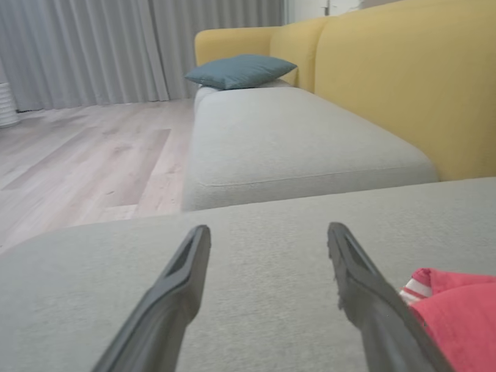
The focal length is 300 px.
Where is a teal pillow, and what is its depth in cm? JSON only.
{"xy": [244, 71], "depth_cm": 156.4}
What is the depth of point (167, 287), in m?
0.076
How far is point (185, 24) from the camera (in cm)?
315.7
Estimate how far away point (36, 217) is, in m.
1.161
